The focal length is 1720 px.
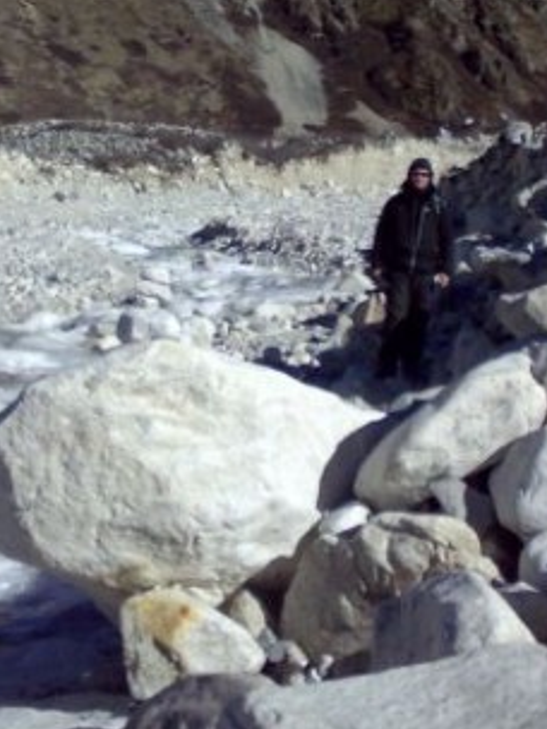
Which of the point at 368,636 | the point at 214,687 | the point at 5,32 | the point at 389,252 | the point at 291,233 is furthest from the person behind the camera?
the point at 5,32

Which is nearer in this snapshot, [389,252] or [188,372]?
[188,372]

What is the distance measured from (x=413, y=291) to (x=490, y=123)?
5199 centimetres

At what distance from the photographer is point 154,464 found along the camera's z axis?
5.41m

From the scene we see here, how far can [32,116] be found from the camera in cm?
4754

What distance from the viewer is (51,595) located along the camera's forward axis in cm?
741

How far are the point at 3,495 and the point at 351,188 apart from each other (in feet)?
93.3

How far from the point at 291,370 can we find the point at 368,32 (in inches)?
2297

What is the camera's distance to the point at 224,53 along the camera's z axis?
203 feet

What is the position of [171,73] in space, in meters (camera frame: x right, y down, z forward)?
(-3.43, -9.81, 57.45)

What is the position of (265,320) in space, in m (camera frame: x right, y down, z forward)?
(-0.07, -0.37, 14.27)

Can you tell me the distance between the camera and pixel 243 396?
570 centimetres

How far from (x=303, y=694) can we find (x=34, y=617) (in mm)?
4025

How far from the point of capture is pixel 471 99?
213 feet

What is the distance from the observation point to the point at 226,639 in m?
5.25

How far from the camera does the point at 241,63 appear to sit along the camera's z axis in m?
61.5

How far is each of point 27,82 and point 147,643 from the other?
1884 inches

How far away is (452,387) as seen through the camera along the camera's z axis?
600cm

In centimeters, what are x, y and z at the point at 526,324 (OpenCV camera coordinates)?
(135, -21, 919)

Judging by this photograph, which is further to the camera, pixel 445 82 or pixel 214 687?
pixel 445 82

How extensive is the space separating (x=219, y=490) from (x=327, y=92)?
2281 inches

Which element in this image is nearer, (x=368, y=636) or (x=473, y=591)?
(x=473, y=591)

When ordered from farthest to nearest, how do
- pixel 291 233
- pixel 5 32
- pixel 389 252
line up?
1. pixel 5 32
2. pixel 291 233
3. pixel 389 252
